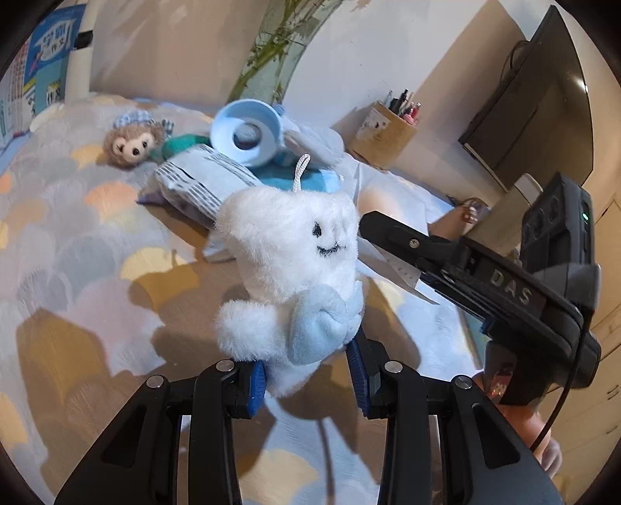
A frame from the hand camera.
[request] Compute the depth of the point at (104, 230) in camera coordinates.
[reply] approximately 131 millimeters
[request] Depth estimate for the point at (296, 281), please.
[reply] approximately 82 millimeters
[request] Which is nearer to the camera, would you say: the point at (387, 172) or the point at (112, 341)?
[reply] the point at (112, 341)
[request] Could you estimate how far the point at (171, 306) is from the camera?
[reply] approximately 131 millimeters
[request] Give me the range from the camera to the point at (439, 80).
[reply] approximately 331 millimeters
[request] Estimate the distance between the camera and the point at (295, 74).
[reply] approximately 319 millimeters
